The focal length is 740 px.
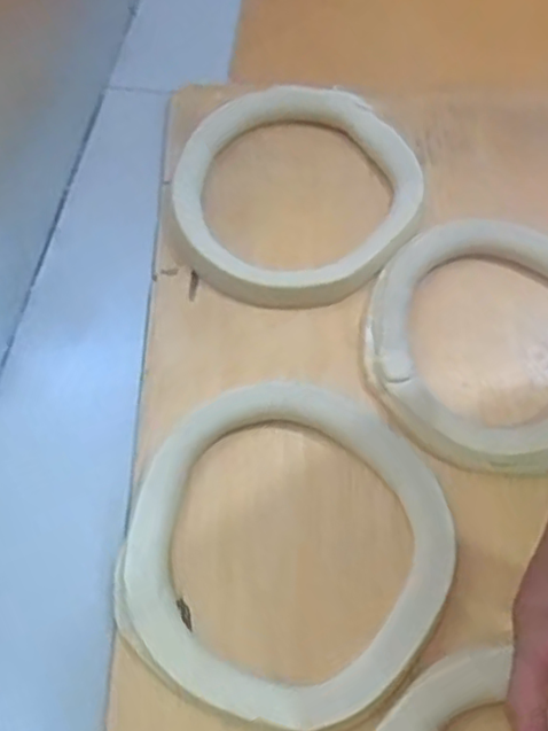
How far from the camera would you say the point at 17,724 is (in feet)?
1.640

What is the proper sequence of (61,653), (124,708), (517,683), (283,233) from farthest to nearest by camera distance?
(283,233) → (61,653) → (124,708) → (517,683)

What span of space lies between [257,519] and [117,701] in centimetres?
15.4

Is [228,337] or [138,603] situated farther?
[228,337]

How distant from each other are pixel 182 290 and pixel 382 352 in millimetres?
188

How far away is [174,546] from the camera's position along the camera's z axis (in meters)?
0.539

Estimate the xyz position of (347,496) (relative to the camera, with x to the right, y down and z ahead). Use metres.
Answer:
(0.057, 0.100, 0.569)

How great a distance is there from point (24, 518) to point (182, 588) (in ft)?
0.494

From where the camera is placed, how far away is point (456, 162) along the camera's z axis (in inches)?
27.99

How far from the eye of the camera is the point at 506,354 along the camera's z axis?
2.042ft

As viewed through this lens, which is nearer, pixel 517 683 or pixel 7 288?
pixel 517 683

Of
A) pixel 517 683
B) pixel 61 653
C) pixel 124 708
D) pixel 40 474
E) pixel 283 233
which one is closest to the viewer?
pixel 517 683

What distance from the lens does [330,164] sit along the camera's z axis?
71.9cm

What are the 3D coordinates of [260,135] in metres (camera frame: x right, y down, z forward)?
(-0.013, -0.226, 0.724)

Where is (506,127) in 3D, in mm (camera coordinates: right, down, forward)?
(232, -237, 730)

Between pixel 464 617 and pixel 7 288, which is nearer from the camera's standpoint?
pixel 464 617

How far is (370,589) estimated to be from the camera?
1.736 feet

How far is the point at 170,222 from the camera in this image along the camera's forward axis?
0.681 metres

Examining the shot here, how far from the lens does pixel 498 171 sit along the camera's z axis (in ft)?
2.312

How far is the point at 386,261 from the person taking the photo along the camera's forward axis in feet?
2.126

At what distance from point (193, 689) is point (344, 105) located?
554 millimetres

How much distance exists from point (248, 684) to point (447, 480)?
8.26 inches

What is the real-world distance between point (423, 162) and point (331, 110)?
10.9 centimetres
